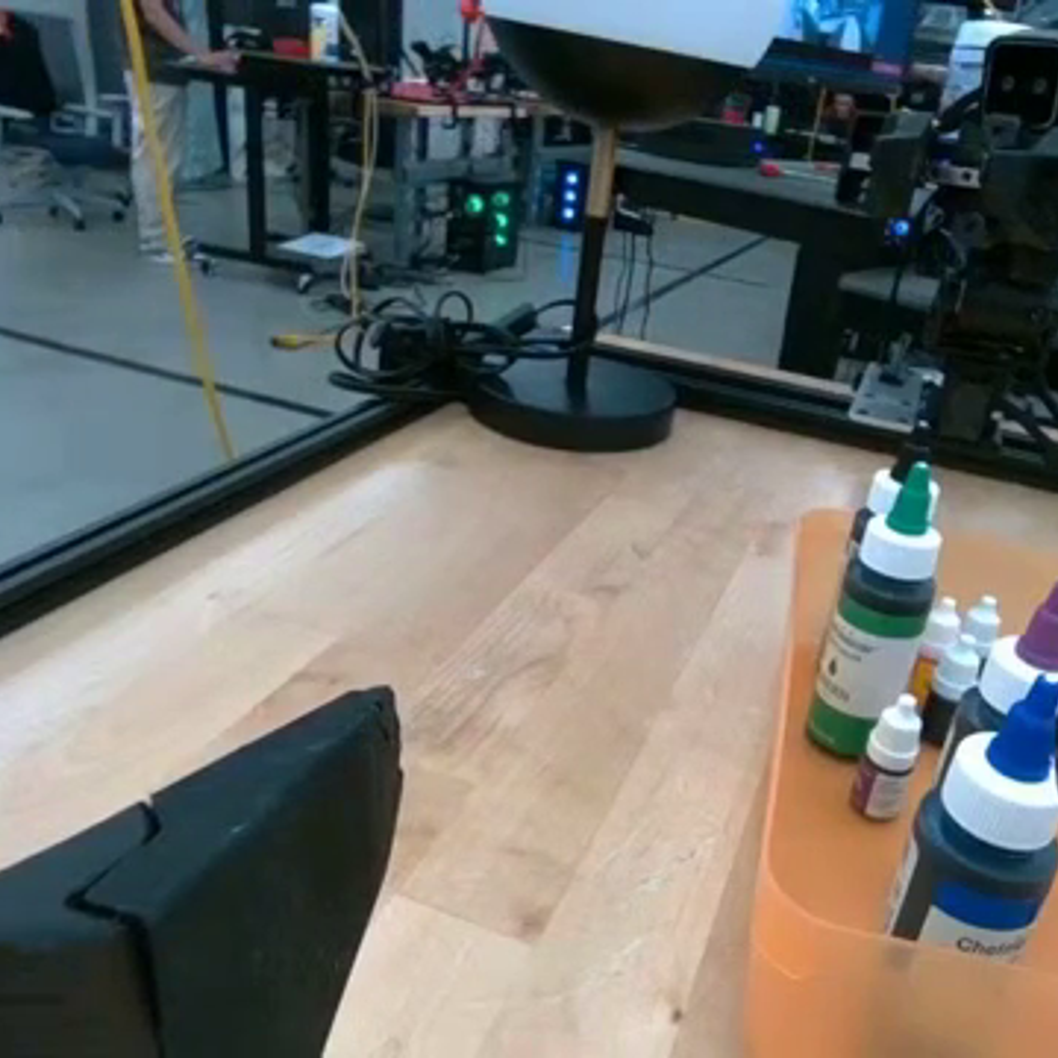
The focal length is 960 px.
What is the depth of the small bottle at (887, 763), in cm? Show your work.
Physical size ≈ 4.9 cm
Edge pixels: (872, 819), (907, 695)
Size in pixels = √((907 − 872)² + (819 − 695)²) = 129 px
Depth = focal length × physical size / size in pixels = 960 × 4.9 / 129 = 36.5 cm
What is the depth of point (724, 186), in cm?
113.9
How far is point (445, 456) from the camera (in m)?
0.604
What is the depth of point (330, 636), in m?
0.413
